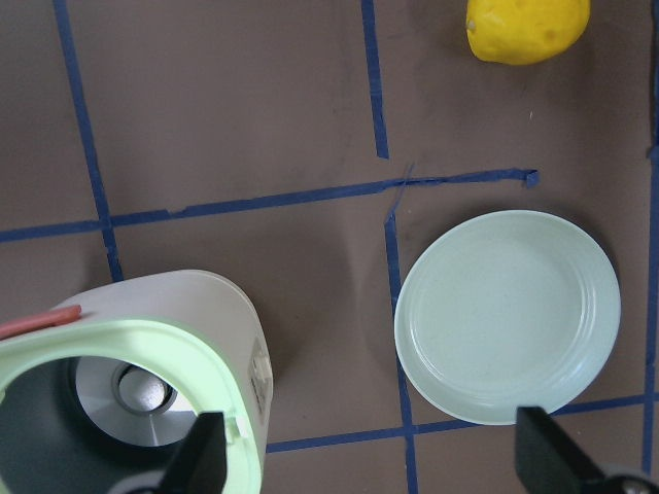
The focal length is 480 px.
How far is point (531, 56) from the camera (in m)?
0.36
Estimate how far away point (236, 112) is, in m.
0.40
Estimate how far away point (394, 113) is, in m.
0.40
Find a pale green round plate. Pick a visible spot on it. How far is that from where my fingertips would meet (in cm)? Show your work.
Where the fingertips would meet: at (367, 422), depth ≈ 16.0 cm
Pale green round plate: at (509, 306), depth ≈ 43.1 cm
Forward = object depth - fingertip depth = 43.1 - 16.0 = 27.1 cm
Right of the fingertips ≈ 14.6 cm
Down from the fingertips ≈ -0.4 cm
Total distance = √(forward² + right² + down²) = √(27.1² + 14.6² + (-0.4)²) = 30.8 cm
